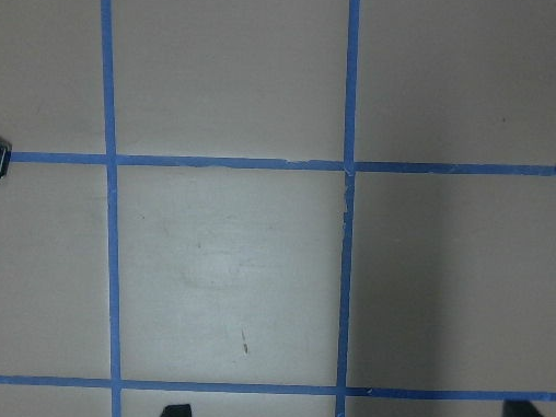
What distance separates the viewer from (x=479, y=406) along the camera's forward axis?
526mm

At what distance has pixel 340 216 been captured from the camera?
1.694ft

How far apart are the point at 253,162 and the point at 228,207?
0.05m

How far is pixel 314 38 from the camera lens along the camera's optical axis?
50.1 centimetres

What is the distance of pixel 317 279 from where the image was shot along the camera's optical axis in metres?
0.52

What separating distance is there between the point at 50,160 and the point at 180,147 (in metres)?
0.13

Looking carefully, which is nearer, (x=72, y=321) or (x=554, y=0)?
(x=554, y=0)

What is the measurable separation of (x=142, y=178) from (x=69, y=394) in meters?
0.25

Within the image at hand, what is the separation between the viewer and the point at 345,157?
1.674ft

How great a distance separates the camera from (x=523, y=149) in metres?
0.50

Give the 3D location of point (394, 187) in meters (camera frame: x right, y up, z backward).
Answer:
(0.118, 0.021, -0.510)

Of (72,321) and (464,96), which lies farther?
(72,321)

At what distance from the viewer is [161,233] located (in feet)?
1.74

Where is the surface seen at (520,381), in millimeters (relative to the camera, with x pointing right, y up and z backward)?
(258, -184, -521)

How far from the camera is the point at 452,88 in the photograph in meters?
0.50

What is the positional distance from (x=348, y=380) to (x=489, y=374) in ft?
0.49

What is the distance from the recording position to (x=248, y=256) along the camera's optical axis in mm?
527

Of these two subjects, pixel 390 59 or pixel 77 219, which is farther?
pixel 77 219

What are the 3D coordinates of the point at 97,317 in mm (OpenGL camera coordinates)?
(-190, -116, -543)

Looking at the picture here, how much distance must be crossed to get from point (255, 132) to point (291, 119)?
1.51 inches

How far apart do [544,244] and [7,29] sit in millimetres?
579
